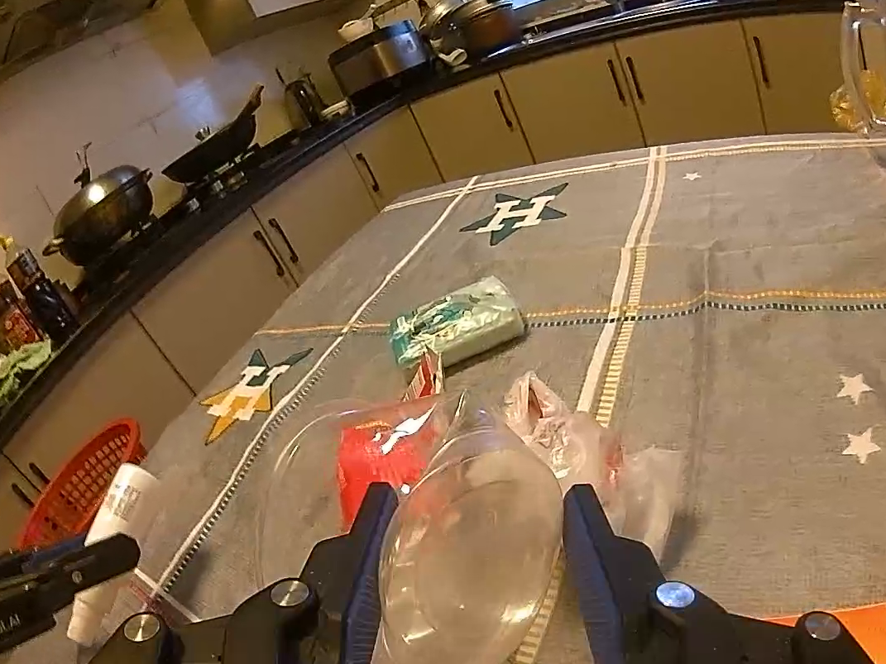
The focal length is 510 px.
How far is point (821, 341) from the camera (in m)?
0.199
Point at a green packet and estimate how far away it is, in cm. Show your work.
Location: (469, 321)
Edges: (394, 354), (513, 301)
Span in the image = √((513 - 394)² + (354 - 301)²) = 130 px
Real span ≈ 7.6 cm
Depth = focal length · real span / span in the image = 510 · 7.6 / 130 = 29.8 cm
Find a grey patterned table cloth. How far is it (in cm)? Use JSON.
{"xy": [699, 295], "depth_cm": 26.0}
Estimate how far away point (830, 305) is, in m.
0.213
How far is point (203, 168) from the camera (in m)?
1.212
